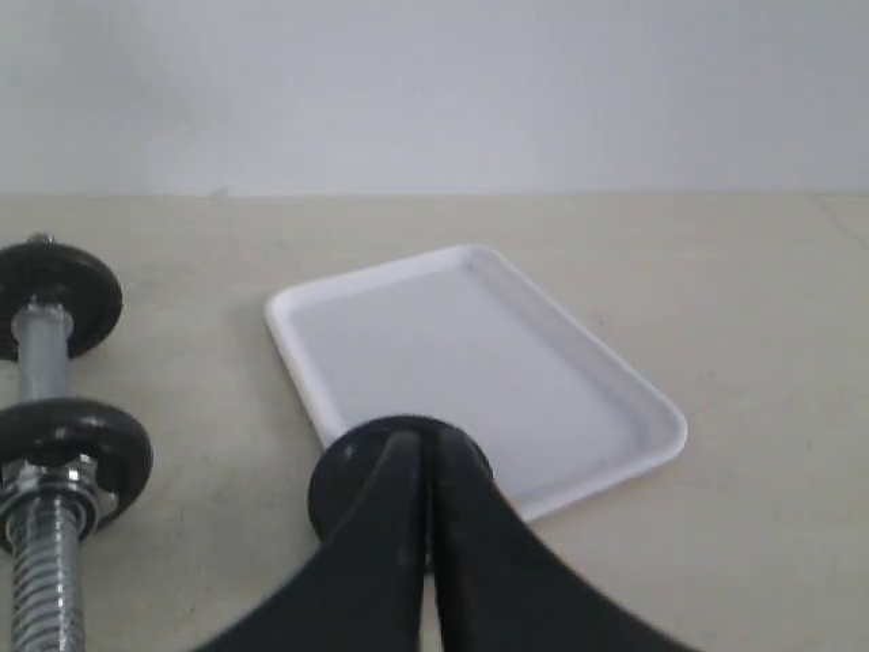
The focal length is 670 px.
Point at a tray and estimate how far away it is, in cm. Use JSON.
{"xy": [545, 353], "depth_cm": 46.9}
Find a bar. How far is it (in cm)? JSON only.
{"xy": [44, 347], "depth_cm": 39.3}
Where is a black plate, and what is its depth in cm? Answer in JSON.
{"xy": [338, 481], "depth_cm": 33.9}
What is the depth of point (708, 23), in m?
0.599
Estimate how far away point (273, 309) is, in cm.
50.4
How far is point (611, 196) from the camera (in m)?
0.701
